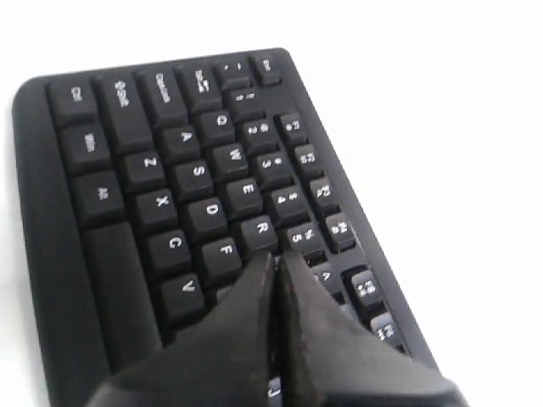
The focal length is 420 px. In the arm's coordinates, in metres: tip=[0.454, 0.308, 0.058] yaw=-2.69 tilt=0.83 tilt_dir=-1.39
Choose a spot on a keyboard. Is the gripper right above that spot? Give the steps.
Keyboard: at (165, 171)
Going straight down, the gripper lands at: (224, 329)
Error right in the picture ≈ -0.034 m
Error up in the picture ≈ 0.063 m
Picture right, in the arm's axes = (cos(yaw), sin(yaw)) = (cos(-2.69), sin(-2.69)) = (-0.900, -0.436)
Picture up, in the arm's axes = (-sin(yaw), cos(yaw)) = (0.436, -0.900)
Move = error right · picture right + error up · picture up = -0.034 · (-0.900, -0.436) + 0.063 · (0.436, -0.900) = (0.058, -0.042) m
New position = tip + move = (0.454, 0.308) + (0.058, -0.042) = (0.512, 0.266) m
Distance to move = √(0.058² + (-0.042)²) = 0.072 m
Lined up (within 0.02 m)? 0.072 ≥ 0.02, so no
